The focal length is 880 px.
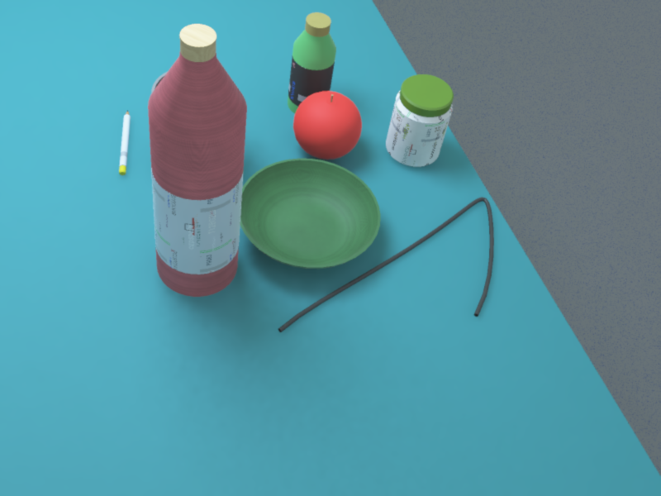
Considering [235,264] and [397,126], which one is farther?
[397,126]

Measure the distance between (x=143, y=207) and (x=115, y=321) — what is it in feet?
0.521

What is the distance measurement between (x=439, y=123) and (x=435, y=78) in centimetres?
5.8

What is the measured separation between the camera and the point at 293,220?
3.358 ft

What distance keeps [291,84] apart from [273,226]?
0.210 metres

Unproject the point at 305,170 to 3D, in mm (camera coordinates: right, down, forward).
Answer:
(-30, -92, 1048)

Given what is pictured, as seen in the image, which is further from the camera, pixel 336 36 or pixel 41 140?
pixel 336 36

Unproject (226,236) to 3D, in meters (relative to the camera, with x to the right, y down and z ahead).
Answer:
(-0.104, -0.012, 0.887)

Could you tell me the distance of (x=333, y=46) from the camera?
107.8 centimetres

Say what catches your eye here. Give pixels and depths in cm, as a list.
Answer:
- pen (125,144): 106.2 cm
- bowl (309,213): 103.3 cm
- bottle (311,60): 106.9 cm

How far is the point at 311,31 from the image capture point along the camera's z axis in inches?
41.40

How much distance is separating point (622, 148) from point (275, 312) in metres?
1.406

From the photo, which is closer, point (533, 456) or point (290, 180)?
point (533, 456)

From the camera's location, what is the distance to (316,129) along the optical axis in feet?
3.416

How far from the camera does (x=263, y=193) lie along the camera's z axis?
3.371 feet

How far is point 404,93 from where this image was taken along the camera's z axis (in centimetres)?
104.2

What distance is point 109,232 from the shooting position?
38.79 inches

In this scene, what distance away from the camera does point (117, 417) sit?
0.846 metres
